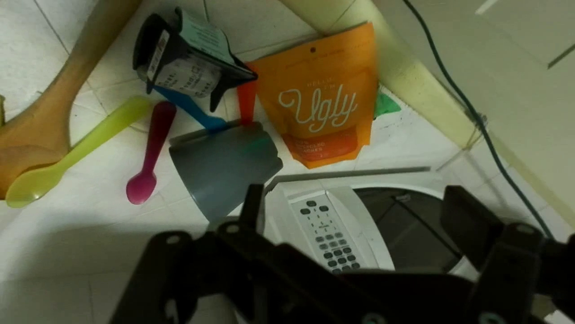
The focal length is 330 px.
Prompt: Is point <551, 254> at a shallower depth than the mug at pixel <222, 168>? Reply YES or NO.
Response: YES

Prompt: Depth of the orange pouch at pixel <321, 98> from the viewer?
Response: 37 cm

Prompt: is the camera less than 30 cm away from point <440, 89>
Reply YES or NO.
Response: NO

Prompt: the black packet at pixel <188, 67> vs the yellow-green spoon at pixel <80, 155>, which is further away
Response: the yellow-green spoon

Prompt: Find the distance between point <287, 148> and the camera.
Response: 47 cm

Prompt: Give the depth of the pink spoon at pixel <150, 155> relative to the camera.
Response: 35 cm

